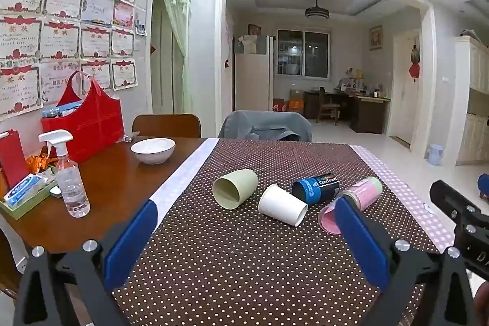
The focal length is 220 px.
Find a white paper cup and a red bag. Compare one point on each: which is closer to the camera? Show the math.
White paper cup: pixel (282, 209), depth ≈ 41.1 cm
Red bag: pixel (84, 121), depth ≈ 69.6 cm
Comparison: 41.1 < 69.6
Closer to the camera: white paper cup
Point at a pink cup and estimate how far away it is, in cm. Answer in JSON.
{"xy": [365, 193], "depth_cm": 42.3}
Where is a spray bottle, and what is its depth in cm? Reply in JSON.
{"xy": [69, 181], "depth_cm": 36.9}
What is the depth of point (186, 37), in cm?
224.2
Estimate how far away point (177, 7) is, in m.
1.86
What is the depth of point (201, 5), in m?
2.24
